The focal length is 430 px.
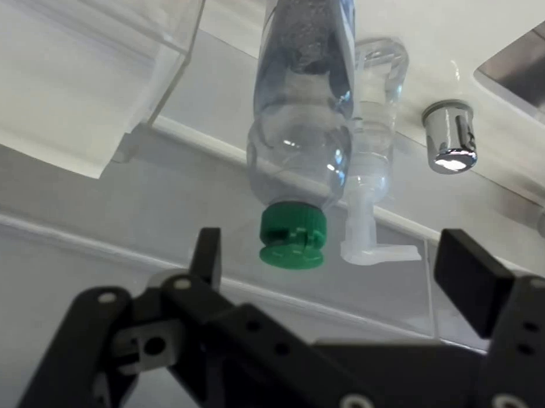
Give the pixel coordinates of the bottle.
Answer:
(301, 123)

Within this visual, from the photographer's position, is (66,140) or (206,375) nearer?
(206,375)

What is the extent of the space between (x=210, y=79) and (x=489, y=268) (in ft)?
0.981

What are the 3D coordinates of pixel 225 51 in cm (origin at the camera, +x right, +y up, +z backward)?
(-4.3, 13.9, -38.8)

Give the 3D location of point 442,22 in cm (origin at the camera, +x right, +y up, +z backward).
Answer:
(13.3, 14.3, -34.5)

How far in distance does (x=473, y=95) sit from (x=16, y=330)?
41.8 cm

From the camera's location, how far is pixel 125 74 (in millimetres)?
183

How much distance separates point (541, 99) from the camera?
0.417 meters

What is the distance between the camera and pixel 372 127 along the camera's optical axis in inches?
14.02

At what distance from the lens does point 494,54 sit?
0.371 meters

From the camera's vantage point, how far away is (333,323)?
0.389 m

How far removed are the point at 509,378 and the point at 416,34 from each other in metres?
0.336

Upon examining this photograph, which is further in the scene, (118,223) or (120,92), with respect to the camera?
(118,223)

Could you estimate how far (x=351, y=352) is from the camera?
0.095 meters

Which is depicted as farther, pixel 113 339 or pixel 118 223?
pixel 118 223

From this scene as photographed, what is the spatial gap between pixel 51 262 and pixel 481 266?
24.4 cm

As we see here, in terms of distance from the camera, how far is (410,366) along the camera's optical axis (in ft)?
0.297

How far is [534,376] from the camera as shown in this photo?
7.8cm
